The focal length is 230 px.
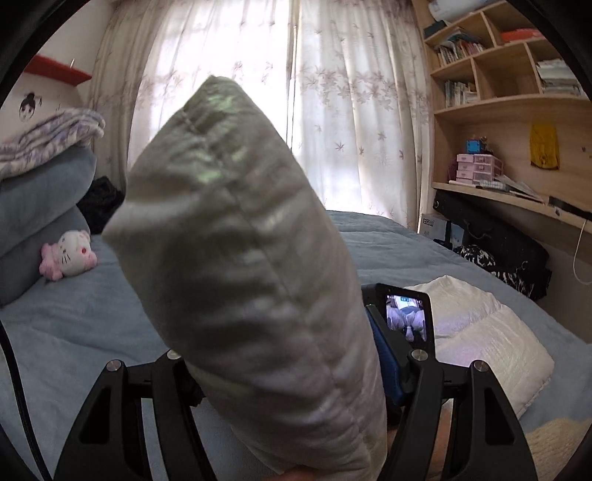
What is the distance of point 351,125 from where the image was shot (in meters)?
1.168

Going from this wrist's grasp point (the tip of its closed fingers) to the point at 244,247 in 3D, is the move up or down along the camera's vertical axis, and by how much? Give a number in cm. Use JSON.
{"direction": "up", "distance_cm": 3.6}

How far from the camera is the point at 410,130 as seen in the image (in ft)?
3.700

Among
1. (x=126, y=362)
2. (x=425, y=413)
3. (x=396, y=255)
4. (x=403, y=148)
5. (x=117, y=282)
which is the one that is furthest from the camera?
(x=403, y=148)

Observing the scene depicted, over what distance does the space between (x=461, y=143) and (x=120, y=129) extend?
2161 mm

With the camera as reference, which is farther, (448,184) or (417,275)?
(448,184)

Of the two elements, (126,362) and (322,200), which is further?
(322,200)

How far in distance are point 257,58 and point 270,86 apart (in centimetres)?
22.7

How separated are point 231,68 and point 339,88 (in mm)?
654

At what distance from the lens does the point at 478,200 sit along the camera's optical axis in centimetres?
89.7

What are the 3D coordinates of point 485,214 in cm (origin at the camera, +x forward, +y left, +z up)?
(80.9, -91.1, 17.9)

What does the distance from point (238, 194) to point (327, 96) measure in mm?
1388

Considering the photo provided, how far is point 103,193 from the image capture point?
0.909 m

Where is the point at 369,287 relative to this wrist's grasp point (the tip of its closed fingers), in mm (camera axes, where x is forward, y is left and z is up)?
(70, -68, 2)

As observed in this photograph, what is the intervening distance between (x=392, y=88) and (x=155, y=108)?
1445 millimetres

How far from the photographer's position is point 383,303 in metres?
0.193

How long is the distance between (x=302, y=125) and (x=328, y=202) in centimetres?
48.6

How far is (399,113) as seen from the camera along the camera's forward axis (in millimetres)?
1085

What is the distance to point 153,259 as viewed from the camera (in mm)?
52

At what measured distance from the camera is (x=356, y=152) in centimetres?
123.2

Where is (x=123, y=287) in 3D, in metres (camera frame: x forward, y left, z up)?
(0.452, 0.432, -0.089)

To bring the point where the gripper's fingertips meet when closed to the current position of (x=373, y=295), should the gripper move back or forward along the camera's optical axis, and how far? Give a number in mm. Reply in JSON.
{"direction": "forward", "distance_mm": 64}

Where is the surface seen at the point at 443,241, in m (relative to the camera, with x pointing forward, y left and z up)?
(1.119, -0.853, 0.057)

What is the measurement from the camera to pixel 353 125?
1.169m

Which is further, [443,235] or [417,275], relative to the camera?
[443,235]

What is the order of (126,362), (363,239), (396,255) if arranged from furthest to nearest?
(363,239)
(396,255)
(126,362)

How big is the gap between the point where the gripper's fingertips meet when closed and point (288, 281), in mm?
74
